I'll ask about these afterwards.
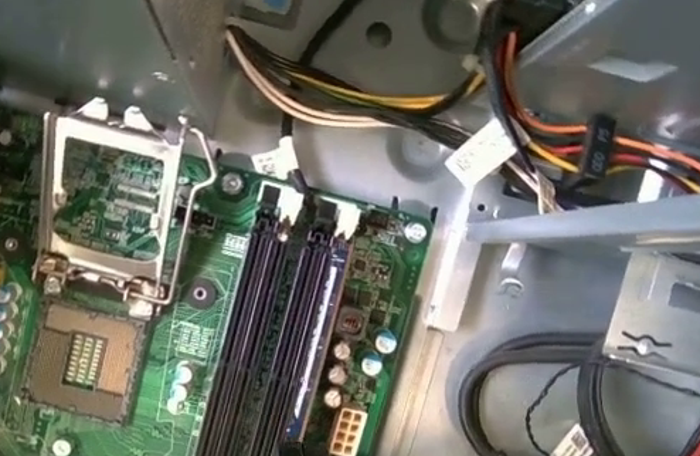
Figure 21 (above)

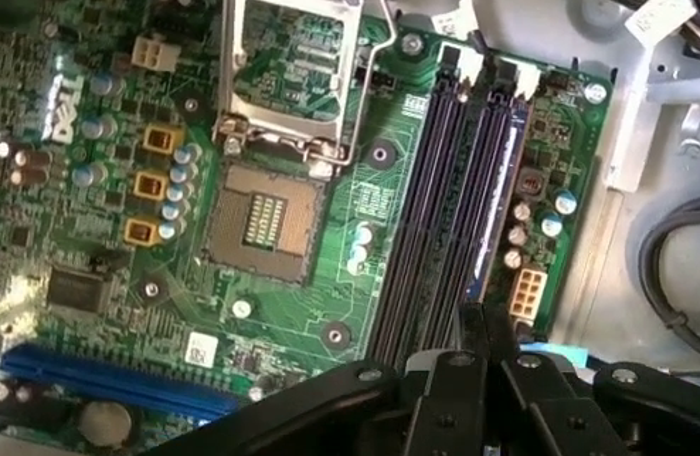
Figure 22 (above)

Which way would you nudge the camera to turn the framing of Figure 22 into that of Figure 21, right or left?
right

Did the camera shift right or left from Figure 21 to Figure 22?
left

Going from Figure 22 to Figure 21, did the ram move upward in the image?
no

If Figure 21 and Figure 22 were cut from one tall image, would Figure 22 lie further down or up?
down

